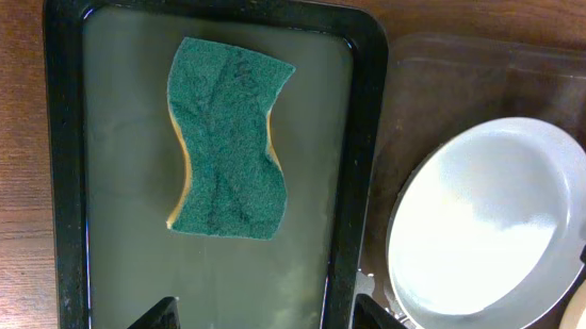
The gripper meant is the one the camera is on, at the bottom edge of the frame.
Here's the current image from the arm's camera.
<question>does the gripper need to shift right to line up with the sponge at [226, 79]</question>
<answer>No</answer>
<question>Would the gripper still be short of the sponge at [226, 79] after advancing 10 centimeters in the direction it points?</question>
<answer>Yes</answer>
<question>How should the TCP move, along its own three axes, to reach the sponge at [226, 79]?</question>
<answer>2.4 centimeters to the left; 4.3 centimeters up; 13.9 centimeters forward</answer>
